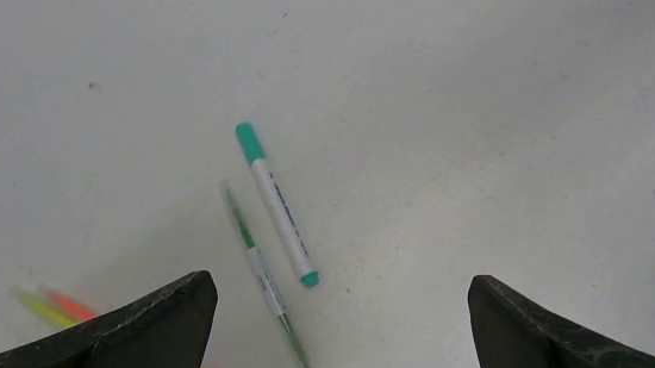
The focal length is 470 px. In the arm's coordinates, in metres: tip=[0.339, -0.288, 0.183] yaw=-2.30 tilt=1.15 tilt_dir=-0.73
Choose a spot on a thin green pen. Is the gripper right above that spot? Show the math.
Thin green pen: pixel (261, 269)
Spot straight below the gripper: (349, 322)
Offset right in the image ≈ -0.058 m
Offset up in the image ≈ 0.034 m
Image right, in the arm's axes = (cos(yaw), sin(yaw)) = (cos(-2.30), sin(-2.30)) = (-0.666, -0.746)
Image up, in the arm's axes = (-sin(yaw), cos(yaw)) = (0.746, -0.666)
Move = offset right × image right + offset up × image up = -0.058 × (-0.666, -0.746) + 0.034 × (0.746, -0.666) = (0.064, 0.021) m
New position = tip + move = (0.339, -0.288) + (0.064, 0.021) = (0.403, -0.267) m
Length of the move = √(0.064² + 0.021²) = 0.067 m
Lined up (within 0.02 m)? 0.067 ≥ 0.02, so no
